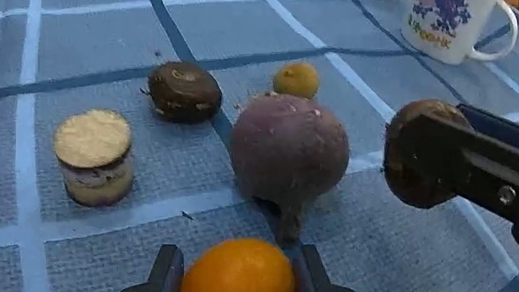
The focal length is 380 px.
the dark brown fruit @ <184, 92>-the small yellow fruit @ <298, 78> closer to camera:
the dark brown fruit
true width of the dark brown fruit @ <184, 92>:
3.8 cm
